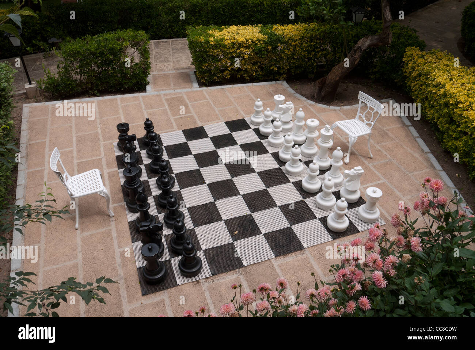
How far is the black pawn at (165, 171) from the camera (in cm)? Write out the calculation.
Edges: (160, 161), (160, 186)
Real size ≈ 28.4 cm
Size in the image = 186 − 161 = 25 px
Focal length ≈ 350 px
Depth = focal length × real size ÷ size in the image = 350 × 28.4 ÷ 25 = 397.6 cm
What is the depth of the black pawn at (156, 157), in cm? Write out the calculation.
Edges: (158, 144), (154, 173)
Real size ≈ 37.1 cm
Size in the image = √((158 − 154)² + (173 − 144)²) = 29 px
Depth = focal length × real size ÷ size in the image = 350 × 37.1 ÷ 29 = 447.8 cm
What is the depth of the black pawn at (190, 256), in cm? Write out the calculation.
Edges: (190, 239), (190, 277)
Real size ≈ 36.4 cm
Size in the image = 277 − 239 = 38 px
Depth = focal length × real size ÷ size in the image = 350 × 36.4 ÷ 38 = 335.3 cm
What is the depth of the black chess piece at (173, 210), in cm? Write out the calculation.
Edges: (171, 195), (171, 228)
Real size ≈ 35.2 cm
Size in the image = 228 − 195 = 33 px
Depth = focal length × real size ÷ size in the image = 350 × 35.2 ÷ 33 = 373.3 cm
